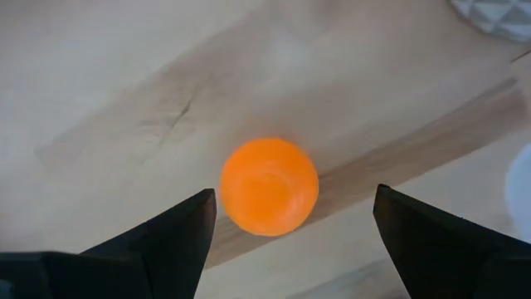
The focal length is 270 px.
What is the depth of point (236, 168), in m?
0.130
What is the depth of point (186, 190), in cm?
17.7
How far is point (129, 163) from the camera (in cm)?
17.7
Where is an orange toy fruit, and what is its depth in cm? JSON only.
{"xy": [270, 179], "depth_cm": 12.5}
